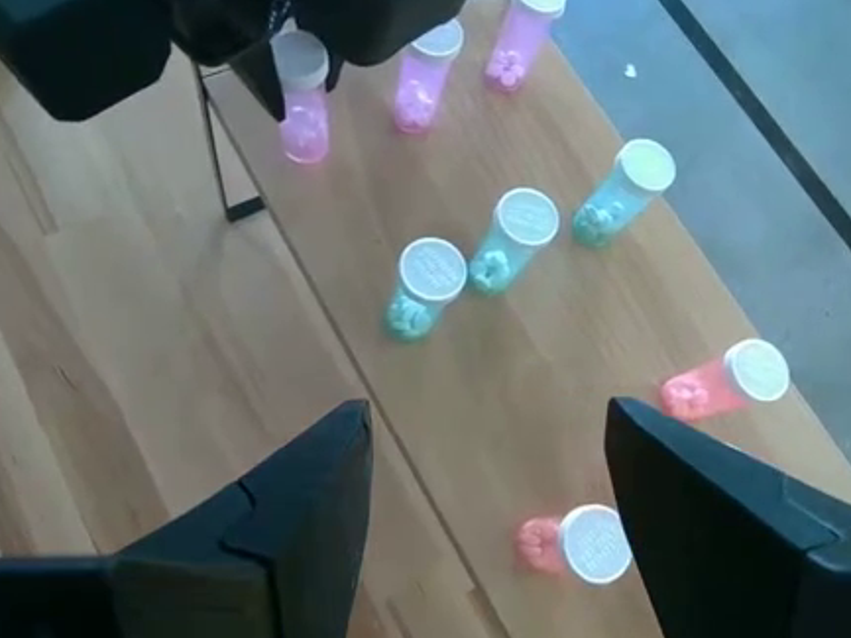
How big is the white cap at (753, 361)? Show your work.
Actual size ~ 2.6 cm
Edge pixels: (743, 340), (772, 398)
Size in pixels = sqrt((772 - 743)**2 + (398 - 340)**2) = 65 px
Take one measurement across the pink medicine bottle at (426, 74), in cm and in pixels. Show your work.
Actual size ~ 2.3 cm
Edge pixels: (401, 65), (445, 81)
Size in pixels = sqrt((445 - 401)**2 + (81 - 65)**2) = 47 px
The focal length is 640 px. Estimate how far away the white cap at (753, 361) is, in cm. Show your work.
Depth = focal length * actual size / size in pixels = 640 * 2.6 / 65 = 25.6 cm
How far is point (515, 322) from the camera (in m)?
0.313
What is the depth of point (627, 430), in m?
0.096
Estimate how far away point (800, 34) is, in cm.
192.5
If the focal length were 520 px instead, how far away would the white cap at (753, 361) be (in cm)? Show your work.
Depth = focal length * actual size / size in pixels = 520 * 2.6 / 65 = 20.8 cm
